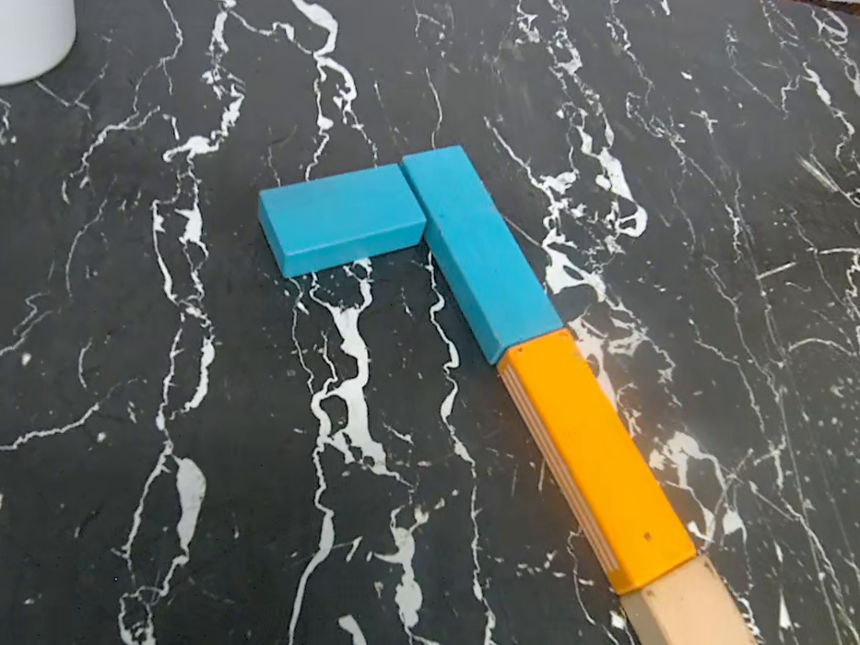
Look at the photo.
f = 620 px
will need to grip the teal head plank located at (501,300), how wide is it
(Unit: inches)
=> 1.3
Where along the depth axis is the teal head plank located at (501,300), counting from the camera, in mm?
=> 237
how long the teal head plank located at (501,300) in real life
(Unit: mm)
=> 88
